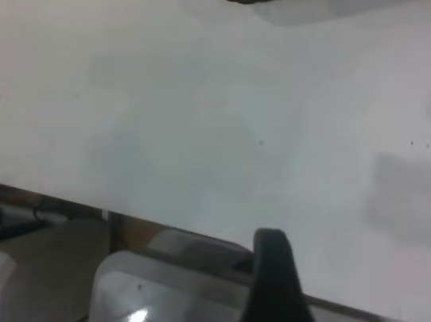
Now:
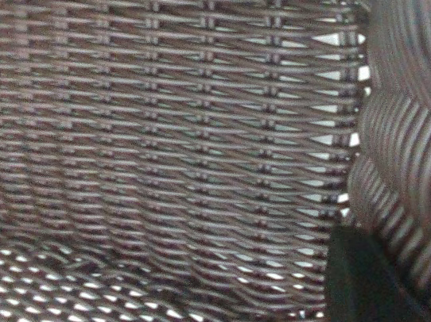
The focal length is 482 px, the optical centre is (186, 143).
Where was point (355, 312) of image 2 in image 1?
on the gripper
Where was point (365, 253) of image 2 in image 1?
on the gripper
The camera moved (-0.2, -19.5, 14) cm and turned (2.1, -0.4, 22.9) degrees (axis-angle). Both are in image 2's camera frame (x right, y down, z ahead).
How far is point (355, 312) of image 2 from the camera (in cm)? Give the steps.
In image 1: it moves with the camera, so can't triangulate
Depth ≈ 8.8 cm
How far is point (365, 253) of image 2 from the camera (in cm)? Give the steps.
In image 1: it moves with the camera, so can't triangulate
Depth ≈ 10.8 cm
